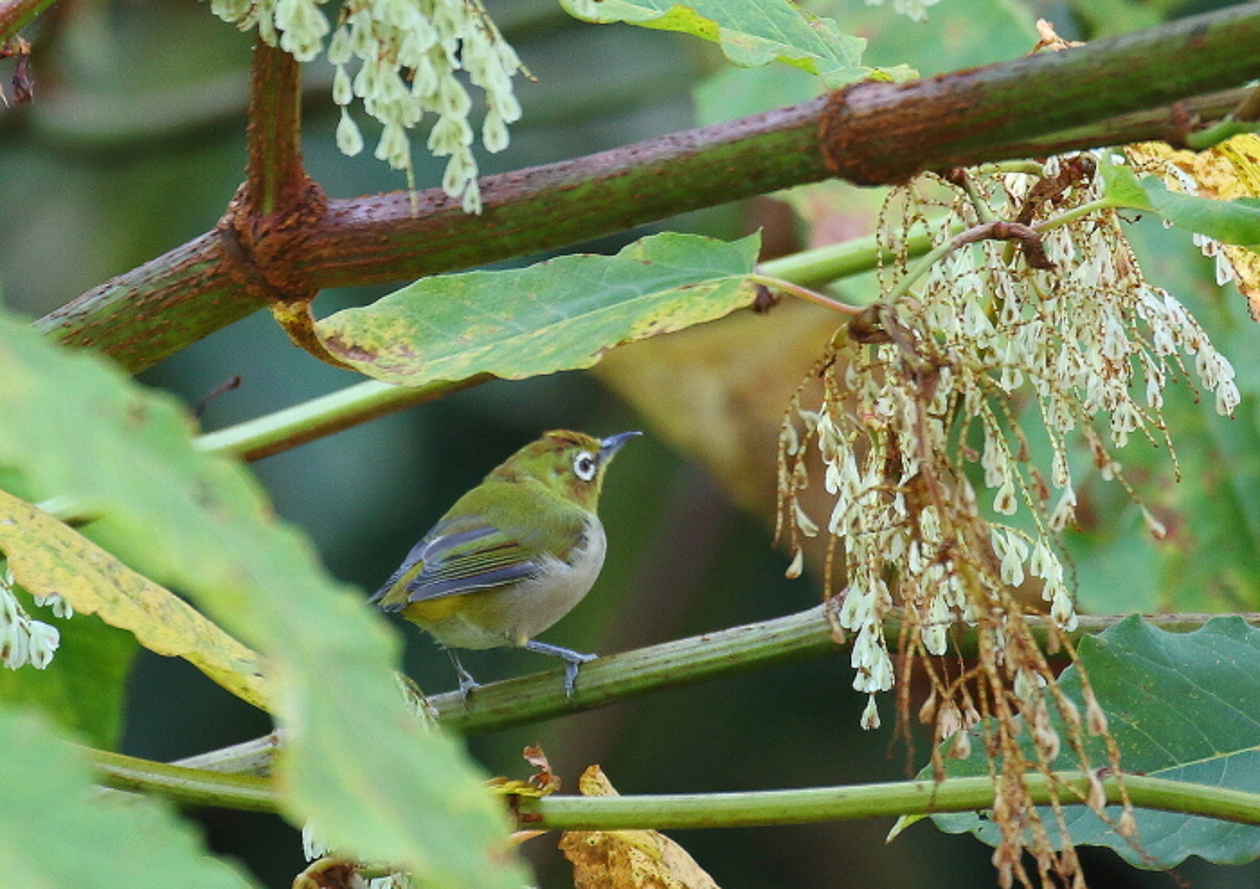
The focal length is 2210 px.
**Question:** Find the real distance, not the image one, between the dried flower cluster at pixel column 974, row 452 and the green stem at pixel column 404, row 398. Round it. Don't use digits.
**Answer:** Seven inches

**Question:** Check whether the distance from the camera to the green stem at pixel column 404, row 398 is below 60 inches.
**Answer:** Yes

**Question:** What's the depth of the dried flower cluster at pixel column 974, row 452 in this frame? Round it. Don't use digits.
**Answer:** Twenty inches

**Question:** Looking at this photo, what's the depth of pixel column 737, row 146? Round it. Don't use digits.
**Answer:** Nineteen inches

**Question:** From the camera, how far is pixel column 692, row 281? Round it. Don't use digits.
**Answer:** Twenty-one inches

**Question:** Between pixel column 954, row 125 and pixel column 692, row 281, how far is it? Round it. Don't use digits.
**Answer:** Four inches

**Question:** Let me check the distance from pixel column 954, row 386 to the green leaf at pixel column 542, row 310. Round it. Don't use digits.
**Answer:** Four inches

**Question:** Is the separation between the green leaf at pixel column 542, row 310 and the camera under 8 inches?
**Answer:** No

